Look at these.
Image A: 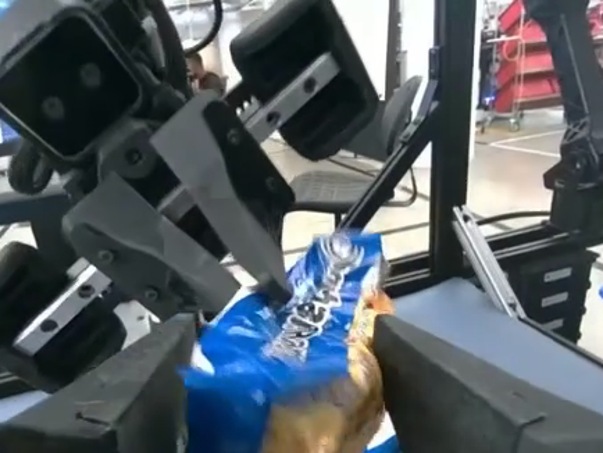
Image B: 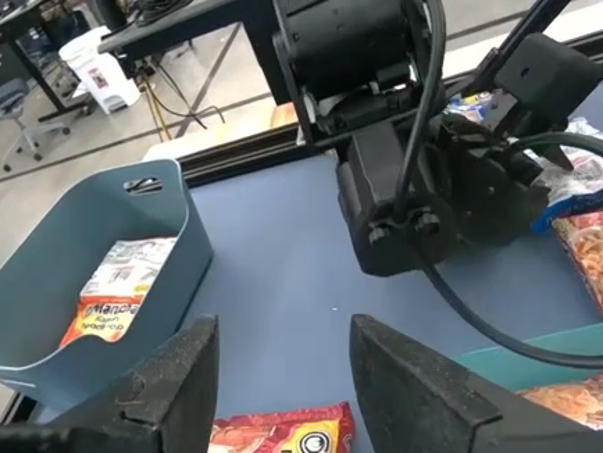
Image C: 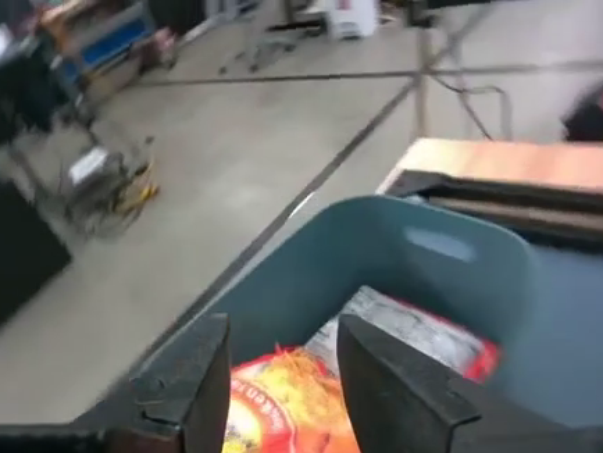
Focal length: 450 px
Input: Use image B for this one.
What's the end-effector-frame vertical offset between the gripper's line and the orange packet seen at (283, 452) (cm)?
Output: down: 17.7
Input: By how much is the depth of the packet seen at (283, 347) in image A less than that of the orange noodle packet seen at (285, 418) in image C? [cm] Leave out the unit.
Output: 17.2
